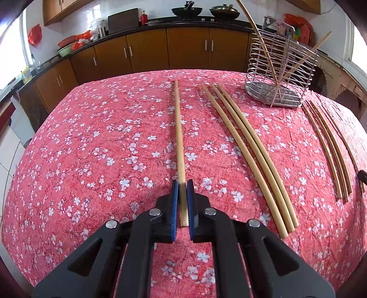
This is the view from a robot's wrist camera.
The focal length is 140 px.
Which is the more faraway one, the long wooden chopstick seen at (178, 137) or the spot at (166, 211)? The long wooden chopstick seen at (178, 137) is the more distant one.
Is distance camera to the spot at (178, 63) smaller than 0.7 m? No.
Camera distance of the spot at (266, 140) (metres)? Estimated at 0.16 m.
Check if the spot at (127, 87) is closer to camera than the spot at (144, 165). No.
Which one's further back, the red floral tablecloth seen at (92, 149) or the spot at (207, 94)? the spot at (207, 94)
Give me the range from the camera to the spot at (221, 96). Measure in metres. 0.22 m.
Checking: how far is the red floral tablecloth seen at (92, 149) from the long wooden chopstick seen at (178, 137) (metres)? Approximately 0.12 m.
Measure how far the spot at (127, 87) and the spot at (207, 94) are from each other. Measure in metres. I'd say 0.17 m.
